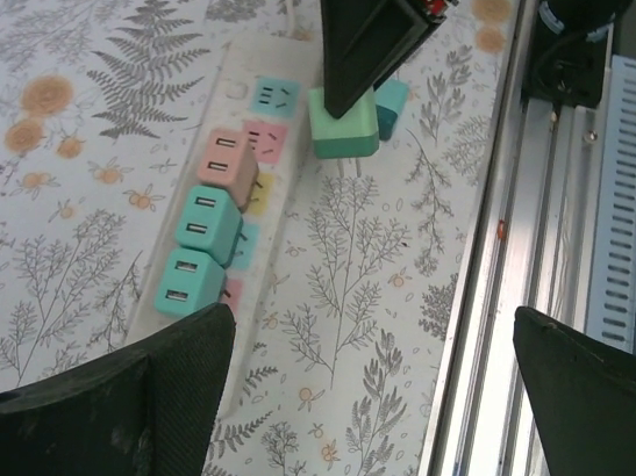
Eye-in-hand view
After mirroring the image top-to-bottom, on which side of the gripper, right or left, would the white power strip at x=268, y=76 sit?
Answer:
left
With x set to the blue USB block at x=211, y=222's center column, would img[:, :x] contain the teal plug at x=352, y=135's center?
Answer:
no
If the image were rotated 180 degrees, which side of the blue USB block at x=211, y=222 would the teal plug be on, left or right?
Answer:
left
If the white power strip were moved across to the opposite side of the gripper, which way would it go in the image, right or left?
Answer:
right
Which has less clearance from the photo's bottom edge, the white power strip or the blue USB block at x=211, y=222?
Answer:
the blue USB block
Scrolling through this picture from its lower end, which of the teal plug or the blue USB block at x=211, y=222 do you come across first?
Answer:
the blue USB block
